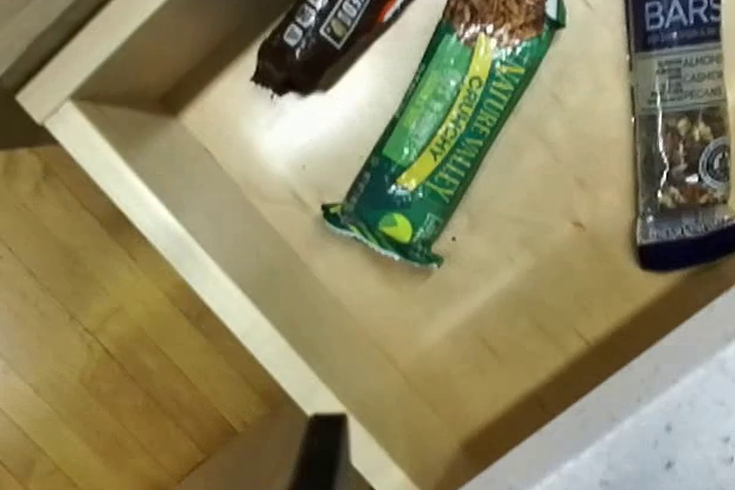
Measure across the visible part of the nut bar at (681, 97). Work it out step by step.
Physical span ≈ 3.6 cm
Edges: (632, 100), (725, 96)
Span in pixels = sqrt((725 - 632)^2 + (100 - 96)^2) = 93 px
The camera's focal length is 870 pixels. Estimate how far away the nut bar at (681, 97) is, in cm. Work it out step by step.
Distance = focal length * physical span / span in pixels = 870 * 3.6 / 93 = 33.7 cm
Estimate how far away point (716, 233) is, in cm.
36.0
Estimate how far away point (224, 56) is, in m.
0.362
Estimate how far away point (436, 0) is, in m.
0.352
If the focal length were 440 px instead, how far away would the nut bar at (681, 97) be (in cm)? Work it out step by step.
Distance = focal length * physical span / span in pixels = 440 * 3.6 / 93 = 17.0 cm
